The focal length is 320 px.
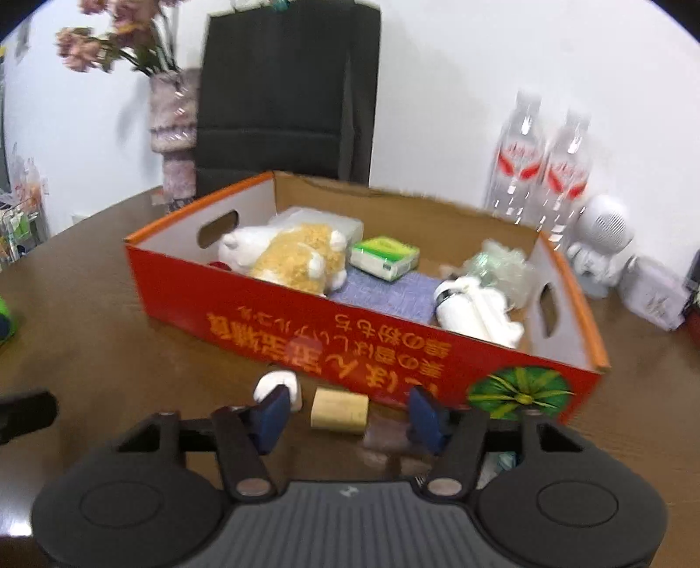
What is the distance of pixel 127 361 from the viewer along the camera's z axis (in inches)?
7.95

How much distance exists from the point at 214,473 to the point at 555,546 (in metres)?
0.16

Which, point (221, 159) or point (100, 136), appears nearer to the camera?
point (221, 159)

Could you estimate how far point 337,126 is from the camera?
330 mm

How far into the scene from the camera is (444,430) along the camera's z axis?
89 millimetres

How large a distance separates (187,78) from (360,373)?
51.9cm

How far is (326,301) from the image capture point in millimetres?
160

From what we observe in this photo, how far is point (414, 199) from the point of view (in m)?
0.33

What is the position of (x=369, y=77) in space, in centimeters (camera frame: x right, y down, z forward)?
(2.6, -32.4, 35.5)

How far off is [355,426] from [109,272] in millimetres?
326

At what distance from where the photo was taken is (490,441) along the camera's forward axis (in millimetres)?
83

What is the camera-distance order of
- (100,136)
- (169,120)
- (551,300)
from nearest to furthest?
(551,300)
(169,120)
(100,136)

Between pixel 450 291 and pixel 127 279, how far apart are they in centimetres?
32.2

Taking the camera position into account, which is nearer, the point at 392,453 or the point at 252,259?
the point at 392,453

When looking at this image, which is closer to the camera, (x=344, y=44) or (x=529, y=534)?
(x=529, y=534)

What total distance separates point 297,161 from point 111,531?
411 millimetres

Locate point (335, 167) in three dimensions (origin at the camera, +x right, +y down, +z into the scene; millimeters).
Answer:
(-17, -176, 359)

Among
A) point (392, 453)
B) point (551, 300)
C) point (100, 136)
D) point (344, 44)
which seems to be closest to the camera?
point (392, 453)

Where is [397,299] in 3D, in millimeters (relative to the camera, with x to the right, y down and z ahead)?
(41, -15, 281)

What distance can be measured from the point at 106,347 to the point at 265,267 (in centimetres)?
15.2

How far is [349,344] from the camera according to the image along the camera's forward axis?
0.568 ft

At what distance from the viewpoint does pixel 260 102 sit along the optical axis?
1.144 feet

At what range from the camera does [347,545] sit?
4.2cm
